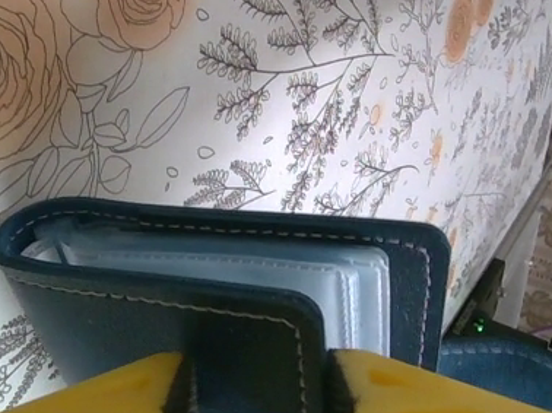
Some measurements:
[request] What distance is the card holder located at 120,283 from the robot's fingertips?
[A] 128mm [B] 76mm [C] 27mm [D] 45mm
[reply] [C]
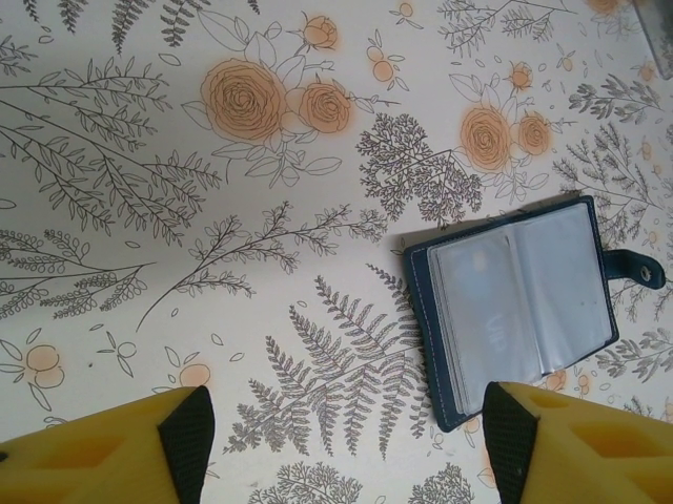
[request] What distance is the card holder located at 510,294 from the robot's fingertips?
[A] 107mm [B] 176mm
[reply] [B]
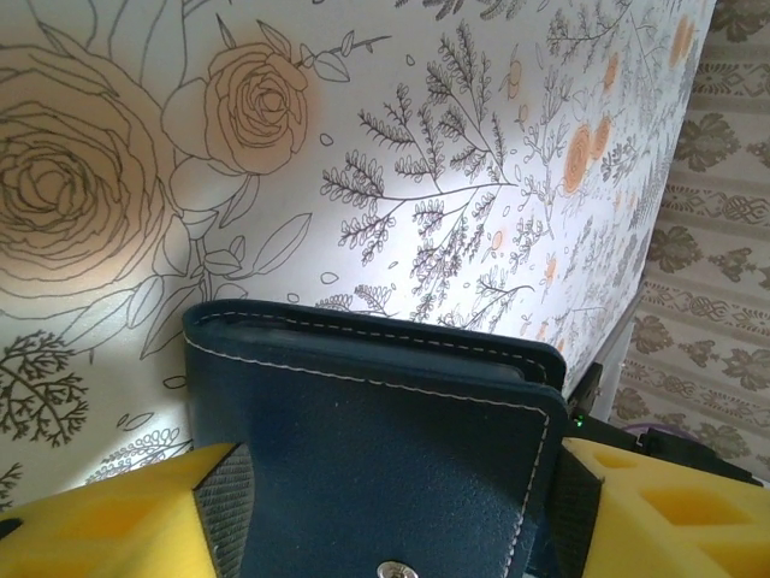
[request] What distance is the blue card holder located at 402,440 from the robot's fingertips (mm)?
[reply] 10mm
